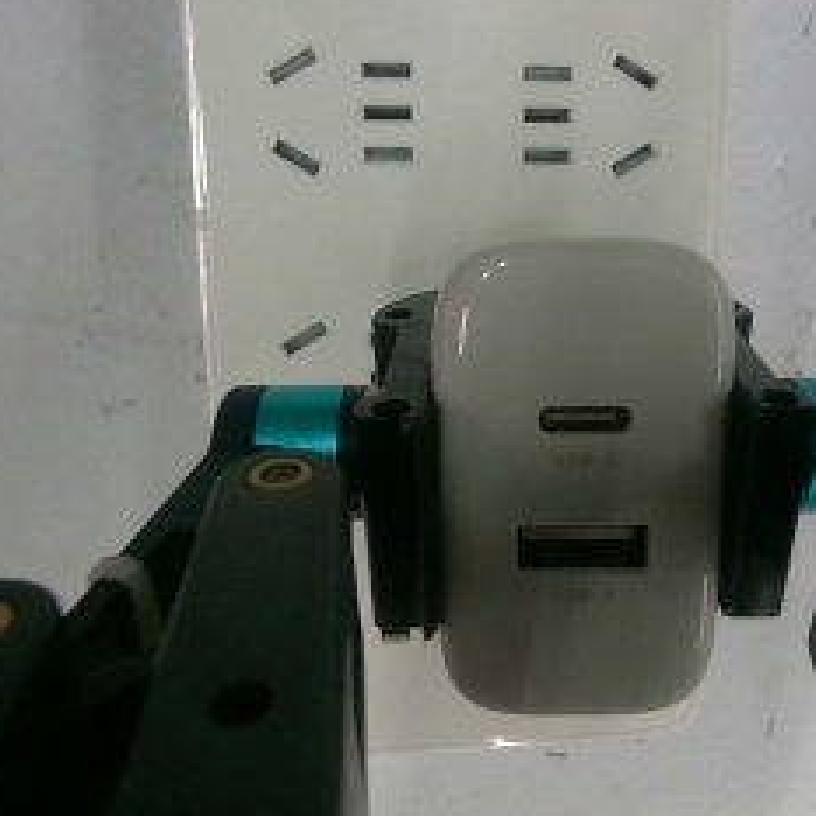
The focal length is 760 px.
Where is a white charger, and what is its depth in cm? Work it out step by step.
Location: (583, 327)
Edges: (583, 243), (583, 712)
Size in the image = 712 - 243 = 469 px
Real size ~ 5.7 cm
Depth = focal length * real size / size in the image = 760 * 5.7 / 469 = 9.2 cm
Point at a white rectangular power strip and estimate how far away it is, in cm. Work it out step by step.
Location: (446, 117)
Edges: (204, 185), (719, 185)
Size in the image = 719 - 204 = 515 px
Real size ~ 8.3 cm
Depth = focal length * real size / size in the image = 760 * 8.3 / 515 = 12.2 cm
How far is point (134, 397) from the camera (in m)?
0.152
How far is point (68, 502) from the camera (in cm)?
15.4
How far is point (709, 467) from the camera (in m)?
0.088
